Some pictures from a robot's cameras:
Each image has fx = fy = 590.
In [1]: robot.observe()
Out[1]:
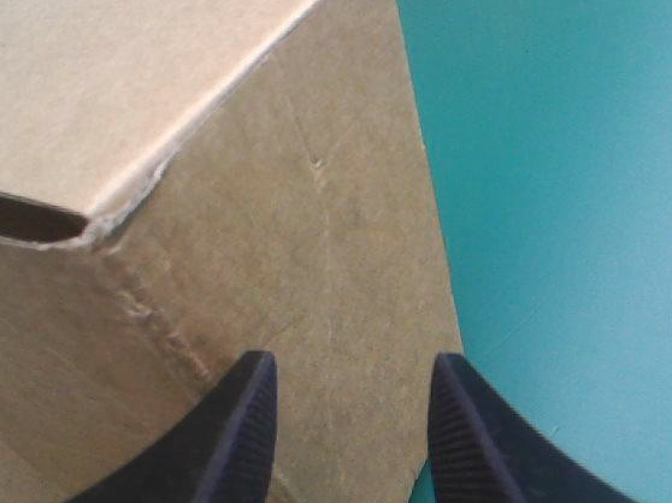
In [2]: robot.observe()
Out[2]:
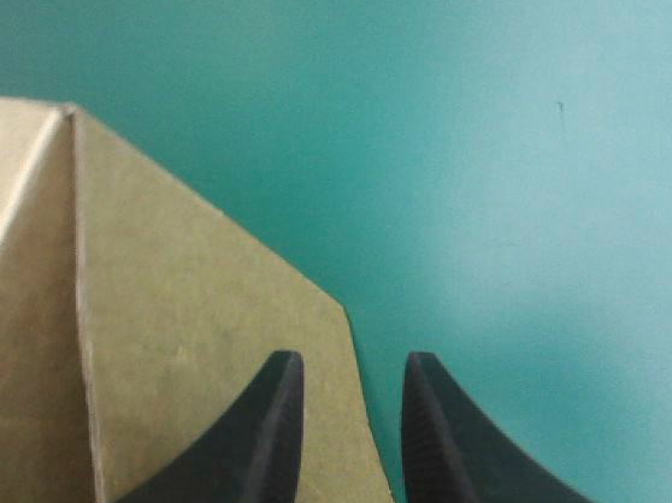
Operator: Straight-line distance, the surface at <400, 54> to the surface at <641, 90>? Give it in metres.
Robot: 0.108 meters
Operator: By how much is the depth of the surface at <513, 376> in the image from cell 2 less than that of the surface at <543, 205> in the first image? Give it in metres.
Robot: 0.043 meters
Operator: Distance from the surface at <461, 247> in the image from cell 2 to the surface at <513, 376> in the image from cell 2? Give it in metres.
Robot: 0.059 meters
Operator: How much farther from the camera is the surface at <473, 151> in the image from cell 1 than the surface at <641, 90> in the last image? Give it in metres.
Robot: 0.081 meters
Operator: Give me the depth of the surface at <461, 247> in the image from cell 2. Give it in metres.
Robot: 0.266 meters
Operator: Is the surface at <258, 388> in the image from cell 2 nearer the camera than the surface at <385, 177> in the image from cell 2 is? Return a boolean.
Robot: true
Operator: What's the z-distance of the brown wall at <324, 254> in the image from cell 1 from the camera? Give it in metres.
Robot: 0.147 meters
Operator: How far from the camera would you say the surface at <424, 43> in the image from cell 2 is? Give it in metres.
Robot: 0.284 meters
